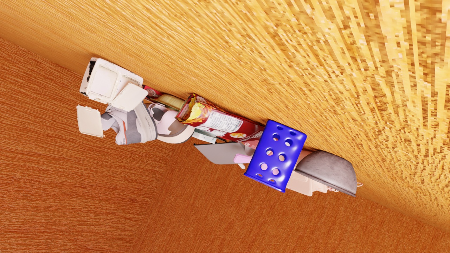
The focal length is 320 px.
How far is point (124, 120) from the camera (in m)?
0.837
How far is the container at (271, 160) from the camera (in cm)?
62.2
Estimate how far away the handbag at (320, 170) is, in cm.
91.5
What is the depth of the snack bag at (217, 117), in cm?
74.4
